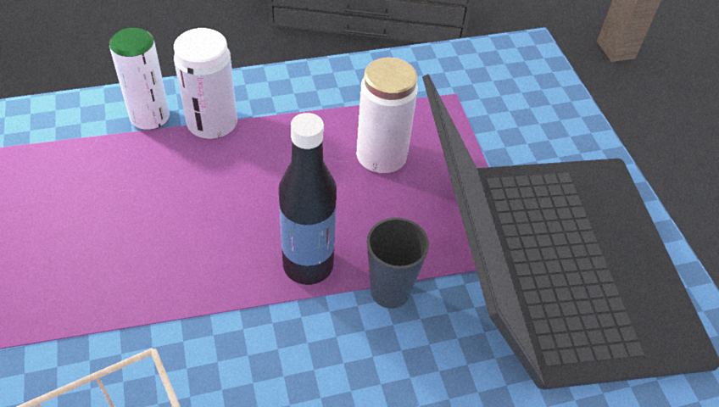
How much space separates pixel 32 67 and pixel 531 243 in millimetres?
1974

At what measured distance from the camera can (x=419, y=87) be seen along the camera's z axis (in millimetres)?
1053

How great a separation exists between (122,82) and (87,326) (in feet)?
1.022

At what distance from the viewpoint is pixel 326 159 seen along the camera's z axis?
953 millimetres

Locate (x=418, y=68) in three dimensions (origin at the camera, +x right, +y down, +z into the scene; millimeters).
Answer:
(88, -203, 1080)

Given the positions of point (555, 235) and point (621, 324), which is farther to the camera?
point (555, 235)

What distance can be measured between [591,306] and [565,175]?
0.647 ft

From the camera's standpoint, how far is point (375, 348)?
2.585 ft

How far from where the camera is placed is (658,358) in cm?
78.2

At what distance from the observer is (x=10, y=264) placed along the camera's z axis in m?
0.828

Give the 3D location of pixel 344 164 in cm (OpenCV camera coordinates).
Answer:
(-2.0, -5.1, 94.9)

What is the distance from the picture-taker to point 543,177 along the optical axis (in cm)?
93.7

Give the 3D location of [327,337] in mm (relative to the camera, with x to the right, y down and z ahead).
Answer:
(-35, 148, 793)

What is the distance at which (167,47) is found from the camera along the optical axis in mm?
2405

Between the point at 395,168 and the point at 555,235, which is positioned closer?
the point at 555,235

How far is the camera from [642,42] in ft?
8.374

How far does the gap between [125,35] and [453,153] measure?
1.436 ft

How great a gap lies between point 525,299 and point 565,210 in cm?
14.8

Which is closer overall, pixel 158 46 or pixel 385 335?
pixel 385 335

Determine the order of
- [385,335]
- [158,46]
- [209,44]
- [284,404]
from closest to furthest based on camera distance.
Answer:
[284,404] < [385,335] < [209,44] < [158,46]

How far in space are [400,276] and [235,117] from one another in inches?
13.97

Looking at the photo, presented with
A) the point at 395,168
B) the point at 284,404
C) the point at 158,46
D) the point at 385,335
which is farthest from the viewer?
the point at 158,46

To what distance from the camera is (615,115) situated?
231.1cm
